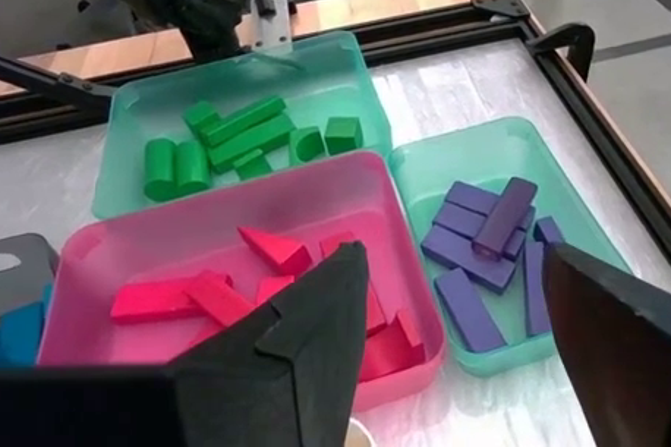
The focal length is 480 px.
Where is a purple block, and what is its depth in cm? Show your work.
Location: (446, 248)
Endpoints: (425, 237), (511, 280)
Apparent size = √((511 - 425)² + (280 - 237)²) = 96 px
Real size ≈ 7.8 cm
Distance from the camera = focal length × real size / apparent size = 480 × 7.8 / 96 = 39.0 cm
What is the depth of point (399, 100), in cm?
54.6
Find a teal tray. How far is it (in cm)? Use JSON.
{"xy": [481, 154], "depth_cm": 43.4}
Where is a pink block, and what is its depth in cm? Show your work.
Location: (153, 301)
Endpoints: (113, 305), (189, 297)
Apparent size = √((189 - 113)² + (305 - 297)²) = 76 px
Real size ≈ 6.4 cm
Distance from the camera = focal length × real size / apparent size = 480 × 6.4 / 76 = 40.4 cm
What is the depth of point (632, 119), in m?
1.537
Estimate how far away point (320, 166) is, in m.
0.390
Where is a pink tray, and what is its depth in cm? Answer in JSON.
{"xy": [325, 198], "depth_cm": 41.4}
